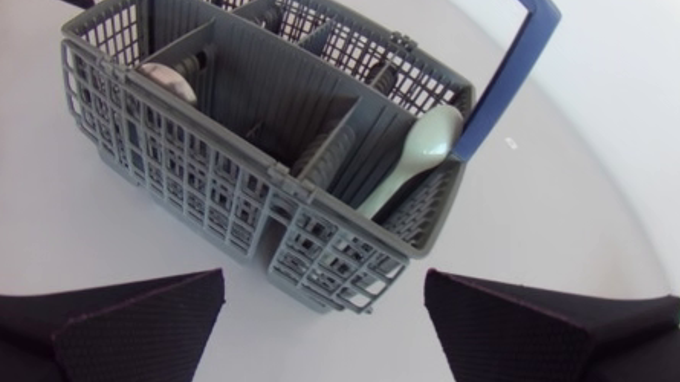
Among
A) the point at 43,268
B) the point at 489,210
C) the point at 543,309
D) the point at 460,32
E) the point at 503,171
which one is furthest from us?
the point at 460,32

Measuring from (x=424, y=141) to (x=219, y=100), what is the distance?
15.1cm

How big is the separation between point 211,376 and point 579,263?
0.41m

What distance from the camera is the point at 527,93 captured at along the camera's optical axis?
0.55 meters

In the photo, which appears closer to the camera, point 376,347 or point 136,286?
point 136,286

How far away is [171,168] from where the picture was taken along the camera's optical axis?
0.595 ft

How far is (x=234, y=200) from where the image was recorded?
0.559 ft

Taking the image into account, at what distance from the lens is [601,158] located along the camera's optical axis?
53.7cm

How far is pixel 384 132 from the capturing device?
20.8 centimetres

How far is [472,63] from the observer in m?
0.52

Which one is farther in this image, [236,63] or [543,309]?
[236,63]

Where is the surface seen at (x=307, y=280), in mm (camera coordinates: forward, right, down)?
(195, -18, 51)

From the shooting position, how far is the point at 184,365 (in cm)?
7.4

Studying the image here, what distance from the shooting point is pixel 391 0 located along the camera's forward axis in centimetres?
55.0

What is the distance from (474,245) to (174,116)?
270 millimetres

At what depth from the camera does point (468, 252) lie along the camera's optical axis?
0.972 feet

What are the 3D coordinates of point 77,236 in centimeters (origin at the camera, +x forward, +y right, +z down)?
(18.7, -17.9, 3.1)

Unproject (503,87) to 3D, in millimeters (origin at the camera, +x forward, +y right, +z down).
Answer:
(154, 82, -51)

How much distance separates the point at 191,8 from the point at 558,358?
25.7 centimetres

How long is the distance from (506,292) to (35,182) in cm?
29.5

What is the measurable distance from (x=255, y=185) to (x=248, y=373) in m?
0.12

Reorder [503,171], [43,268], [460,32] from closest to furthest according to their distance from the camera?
[43,268], [503,171], [460,32]

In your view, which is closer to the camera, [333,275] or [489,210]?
[333,275]
